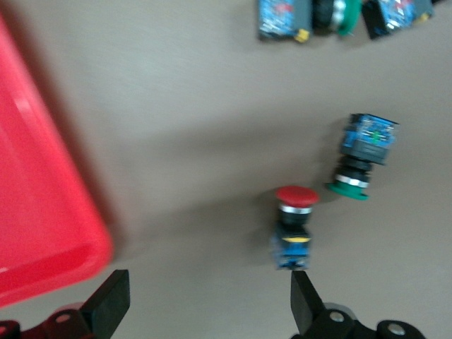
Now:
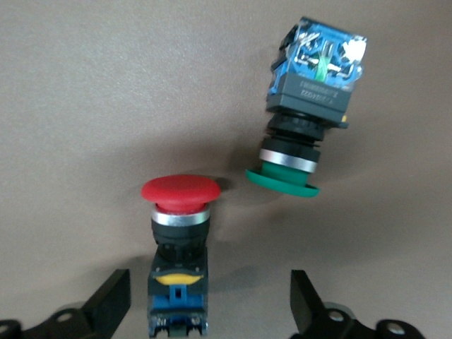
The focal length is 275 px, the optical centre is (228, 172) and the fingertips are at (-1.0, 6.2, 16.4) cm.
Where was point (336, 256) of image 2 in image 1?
[372, 231]
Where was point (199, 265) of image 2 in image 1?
[307, 233]
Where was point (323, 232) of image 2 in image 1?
[364, 217]
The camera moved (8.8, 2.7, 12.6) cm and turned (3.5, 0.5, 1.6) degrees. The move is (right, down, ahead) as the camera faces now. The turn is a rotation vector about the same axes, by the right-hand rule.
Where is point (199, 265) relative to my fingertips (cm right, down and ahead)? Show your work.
Match in image 1: (307, 233)
Lens distortion: small
With the camera's turn undone = (307, 233) rotated by (-3.5, -0.5, -1.6) degrees = (308, 248)
Shift in x = 308 − 199 = 109 px
Pixels from centre = 308 − 228 = 80 px
Depth = (focal length × move right − pixels from centre × move ahead) / shift = (275 × 8.8 − 80 × 12.6) / 109 = (2420 − 1008) / 109 = 1412 / 109 = 13.0 cm
Right of the camera = (x − centre x) × depth / focal length = (199 − 228) × 13.0 / 275 = -1.4 cm
Down from the camera = (y − centre y) × depth / focal length = (265 − 172) × 13.0 / 275 = 4.4 cm
From the fingertips = (right, down, depth) − fingertips = (-1.4, 4.4, 13.0) − (-1.0, 6.2, 16.4) = (-0.4, -1.8, -3.4) cm
Between the fingers? no
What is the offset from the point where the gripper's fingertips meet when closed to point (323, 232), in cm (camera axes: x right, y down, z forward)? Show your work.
Match in image 1: (364, 217)
Lens distortion: small
With the camera's turn undone = (364, 217) rotated by (-3.5, -0.5, -1.6) degrees = (364, 230)
Shift in x = 364 − 323 = 41 px
Pixels from centre = 364 − 228 = 136 px
Depth = (focal length × move right − pixels from centre × move ahead) / shift = (275 × 8.8 − 136 × 12.6) / 41 = (2420 − 1713.6) / 41 = 706.4 / 41 = 17.2 cm
Right of the camera = (x − centre x) × depth / focal length = (323 − 228) × 17.2 / 275 = 5.9 cm
Down from the camera = (y − centre y) × depth / focal length = (232 − 172) × 17.2 / 275 = 3.8 cm
From the fingertips = (right, down, depth) − fingertips = (5.9, 3.8, 17.2) − (-1.0, 6.2, 16.4) = (6.9, -2.4, 0.8) cm
Between the fingers? no
